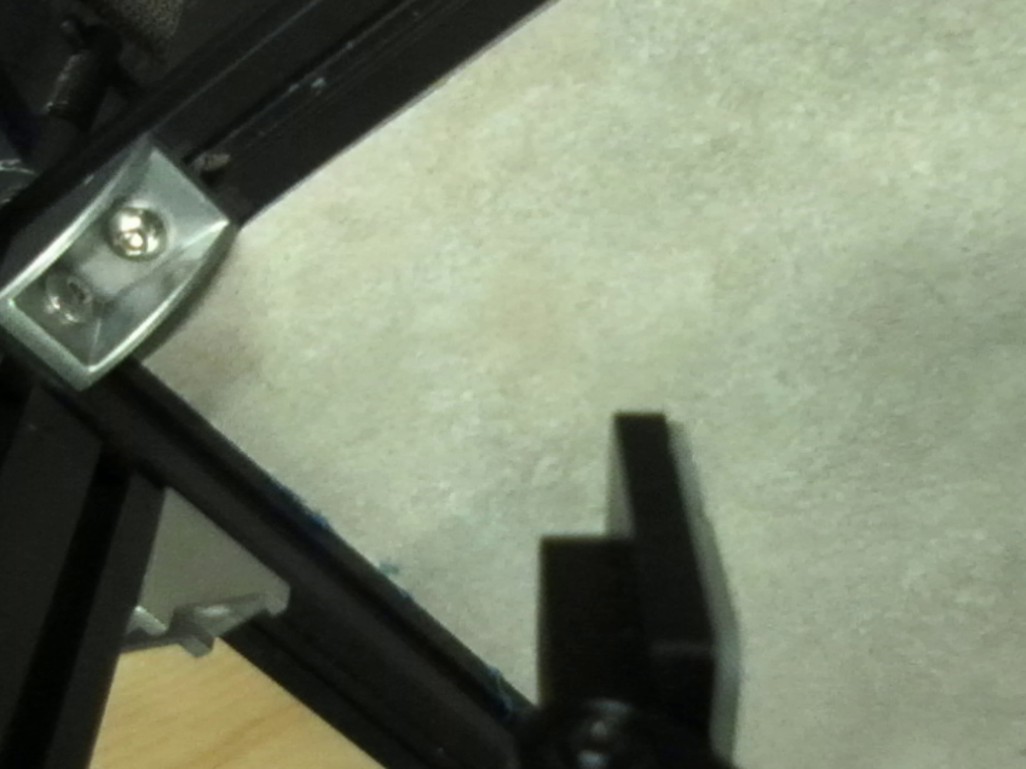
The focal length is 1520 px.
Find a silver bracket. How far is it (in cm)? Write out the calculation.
Location: (111, 261)
Opposite edges: (23, 345), (192, 182)
Size in pixels = sqrt((192 - 23)^2 + (345 - 182)^2) = 235 px
Actual size ≈ 3.5 cm
Depth = focal length * actual size / size in pixels = 1520 * 3.5 / 235 = 22.6 cm
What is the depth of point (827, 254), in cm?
23.6
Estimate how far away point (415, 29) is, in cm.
21.3
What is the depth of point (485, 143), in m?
0.223
